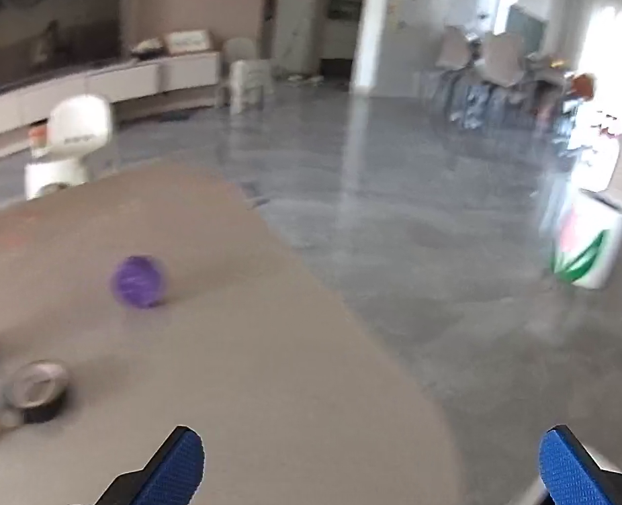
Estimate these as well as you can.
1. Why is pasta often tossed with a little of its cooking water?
The starch in the water helps the sauce thicken and cling to the pasta.
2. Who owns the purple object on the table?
Can't tell from the photo
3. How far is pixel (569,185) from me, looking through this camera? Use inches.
89.9 inches
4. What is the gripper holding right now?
The gripper isn't holding anything.
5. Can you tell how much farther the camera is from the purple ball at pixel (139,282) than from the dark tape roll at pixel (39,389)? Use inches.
3.6 inches
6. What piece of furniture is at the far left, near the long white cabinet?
A small white chair
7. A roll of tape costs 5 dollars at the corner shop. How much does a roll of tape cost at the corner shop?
A roll of tape costs 5 dollars there.
